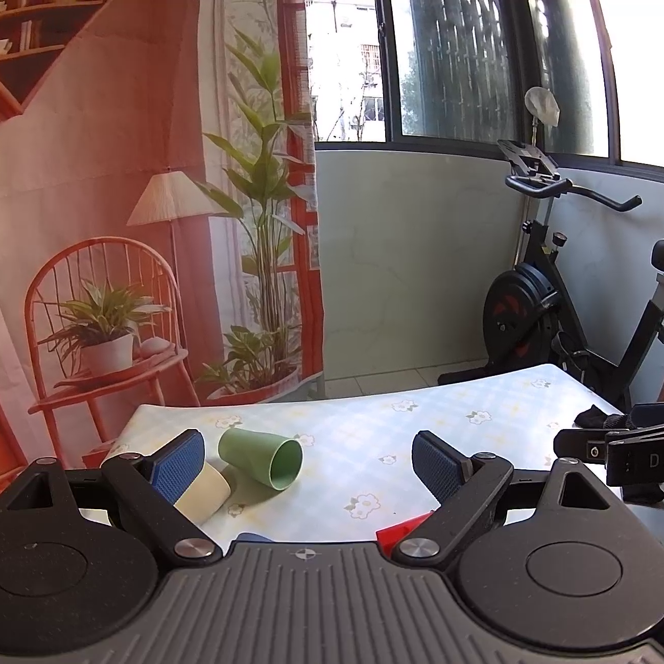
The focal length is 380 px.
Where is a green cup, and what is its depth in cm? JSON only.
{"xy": [269, 457], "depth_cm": 44.7}
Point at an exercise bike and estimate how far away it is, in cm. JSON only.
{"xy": [533, 326], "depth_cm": 120.7}
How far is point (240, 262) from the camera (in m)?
1.023
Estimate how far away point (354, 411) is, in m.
0.641
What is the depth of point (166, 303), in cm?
91.4
